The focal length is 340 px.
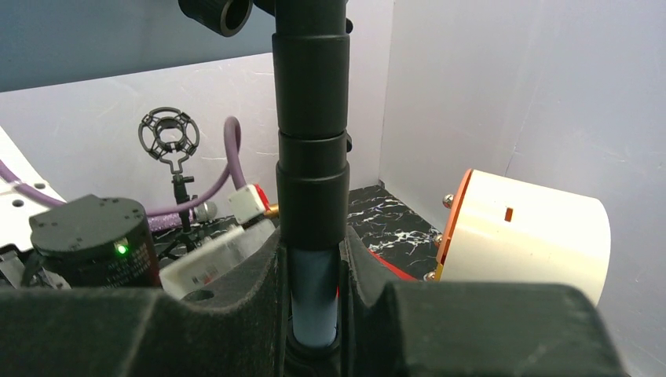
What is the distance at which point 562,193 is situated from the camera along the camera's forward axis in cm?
45.6

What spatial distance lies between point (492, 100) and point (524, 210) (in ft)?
1.040

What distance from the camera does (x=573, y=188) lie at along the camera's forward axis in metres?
0.550

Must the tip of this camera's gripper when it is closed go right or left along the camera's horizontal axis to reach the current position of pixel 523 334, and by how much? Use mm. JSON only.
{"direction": "right", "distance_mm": 25}

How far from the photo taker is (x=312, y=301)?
0.428 ft

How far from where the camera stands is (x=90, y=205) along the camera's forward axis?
205mm

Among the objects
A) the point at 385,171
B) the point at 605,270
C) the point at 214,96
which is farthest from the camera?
the point at 385,171

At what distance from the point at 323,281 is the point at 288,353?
0.136ft

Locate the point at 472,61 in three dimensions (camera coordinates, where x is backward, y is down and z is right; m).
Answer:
(-0.681, -0.262, 0.279)

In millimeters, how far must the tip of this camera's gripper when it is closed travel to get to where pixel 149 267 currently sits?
116

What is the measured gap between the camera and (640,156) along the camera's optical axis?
0.466 m

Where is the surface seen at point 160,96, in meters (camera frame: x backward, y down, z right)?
(-0.684, -0.192, -0.350)

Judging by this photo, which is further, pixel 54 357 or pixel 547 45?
pixel 547 45

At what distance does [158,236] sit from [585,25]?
0.875m

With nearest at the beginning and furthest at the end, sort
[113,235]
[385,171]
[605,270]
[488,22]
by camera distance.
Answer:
[113,235], [605,270], [488,22], [385,171]

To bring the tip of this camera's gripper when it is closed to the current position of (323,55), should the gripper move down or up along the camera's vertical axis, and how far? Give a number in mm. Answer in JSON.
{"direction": "up", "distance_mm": 54}

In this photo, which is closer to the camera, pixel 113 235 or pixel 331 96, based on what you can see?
pixel 331 96

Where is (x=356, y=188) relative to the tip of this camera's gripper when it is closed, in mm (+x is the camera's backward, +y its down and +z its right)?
(-888, -27, 79)

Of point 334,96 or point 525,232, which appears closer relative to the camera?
point 334,96

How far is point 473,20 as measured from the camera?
66.3 centimetres

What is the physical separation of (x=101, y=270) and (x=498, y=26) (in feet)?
2.309

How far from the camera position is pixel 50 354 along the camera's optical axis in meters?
0.031

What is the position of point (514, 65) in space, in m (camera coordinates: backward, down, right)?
(-0.607, -0.227, 0.326)

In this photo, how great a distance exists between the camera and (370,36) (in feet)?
2.779

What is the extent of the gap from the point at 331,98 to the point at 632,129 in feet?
1.851

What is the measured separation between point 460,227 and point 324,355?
0.322 m

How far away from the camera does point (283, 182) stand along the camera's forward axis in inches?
4.36
